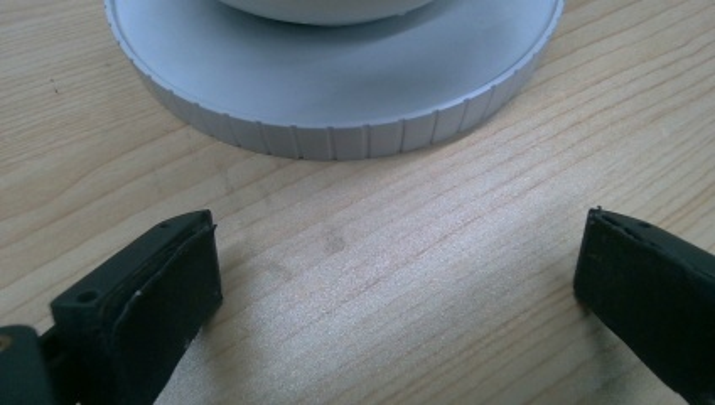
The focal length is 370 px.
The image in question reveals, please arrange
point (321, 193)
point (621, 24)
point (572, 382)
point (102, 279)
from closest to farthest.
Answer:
point (102, 279), point (572, 382), point (321, 193), point (621, 24)

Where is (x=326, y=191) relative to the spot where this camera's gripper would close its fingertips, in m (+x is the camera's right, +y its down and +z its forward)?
(-0.020, -0.010, 0.000)

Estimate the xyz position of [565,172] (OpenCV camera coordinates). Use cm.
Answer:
(6.5, -0.9, 11.3)

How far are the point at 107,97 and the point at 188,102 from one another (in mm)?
46

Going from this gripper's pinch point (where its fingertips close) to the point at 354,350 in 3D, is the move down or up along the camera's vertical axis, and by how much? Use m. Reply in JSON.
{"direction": "down", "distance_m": 0.031}

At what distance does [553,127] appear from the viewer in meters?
0.120

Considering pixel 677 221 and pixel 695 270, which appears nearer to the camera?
pixel 695 270

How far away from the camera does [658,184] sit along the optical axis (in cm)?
10.9

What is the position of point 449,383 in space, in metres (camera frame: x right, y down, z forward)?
(0.023, 0.045, 0.089)

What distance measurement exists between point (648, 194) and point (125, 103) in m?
0.175

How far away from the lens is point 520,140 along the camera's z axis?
0.118 metres

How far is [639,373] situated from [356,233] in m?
0.076

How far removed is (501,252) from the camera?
103 millimetres

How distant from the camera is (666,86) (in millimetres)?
126

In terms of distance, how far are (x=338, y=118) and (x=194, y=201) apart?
5.1 cm

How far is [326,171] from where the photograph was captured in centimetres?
11.6

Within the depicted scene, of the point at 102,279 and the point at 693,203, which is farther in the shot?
the point at 693,203

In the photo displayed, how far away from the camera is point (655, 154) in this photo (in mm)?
114

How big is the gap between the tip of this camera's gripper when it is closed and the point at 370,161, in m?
0.021

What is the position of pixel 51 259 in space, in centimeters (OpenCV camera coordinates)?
(-8.9, 1.7, 10.6)

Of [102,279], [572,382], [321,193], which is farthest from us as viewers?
[321,193]

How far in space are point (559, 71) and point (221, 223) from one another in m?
0.127

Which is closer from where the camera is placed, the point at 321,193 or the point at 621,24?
the point at 321,193

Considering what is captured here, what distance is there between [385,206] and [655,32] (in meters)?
0.128

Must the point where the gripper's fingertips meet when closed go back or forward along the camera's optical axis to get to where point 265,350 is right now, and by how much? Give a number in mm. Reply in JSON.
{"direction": "back", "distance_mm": 20}

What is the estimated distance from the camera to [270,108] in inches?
4.31

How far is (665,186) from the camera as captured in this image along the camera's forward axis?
0.109m
